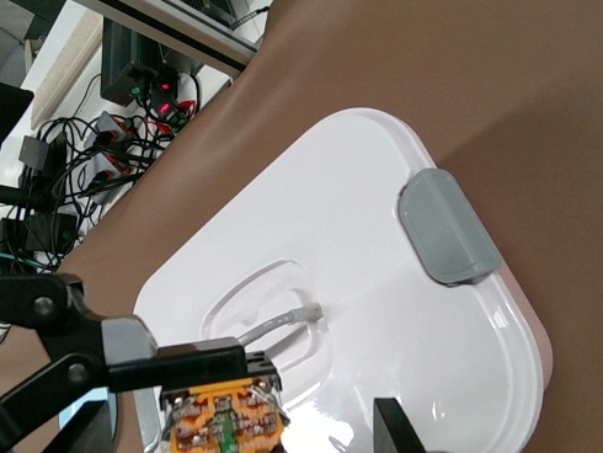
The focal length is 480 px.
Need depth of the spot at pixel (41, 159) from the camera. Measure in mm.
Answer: 1020 millimeters.
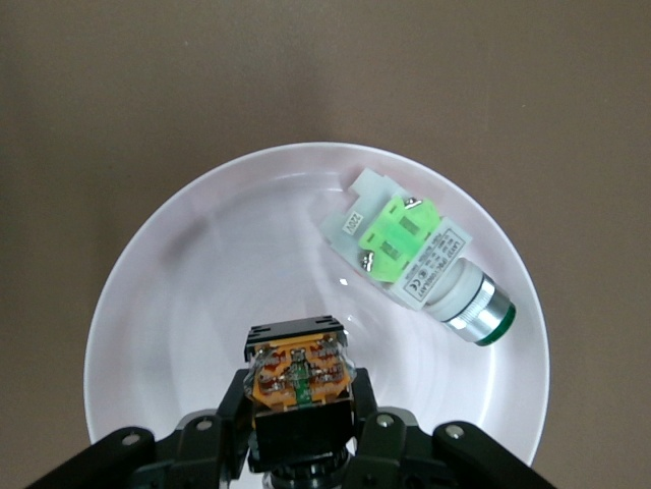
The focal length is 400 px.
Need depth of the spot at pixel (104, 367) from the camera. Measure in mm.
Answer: 154 millimeters.
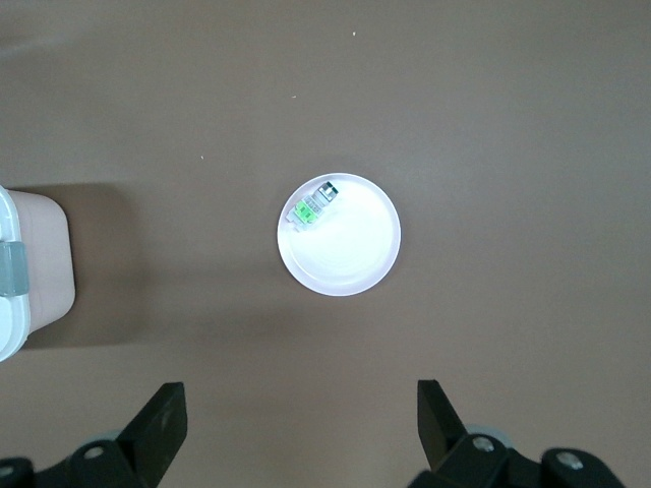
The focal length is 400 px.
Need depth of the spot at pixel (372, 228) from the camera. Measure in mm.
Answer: 601 millimeters.
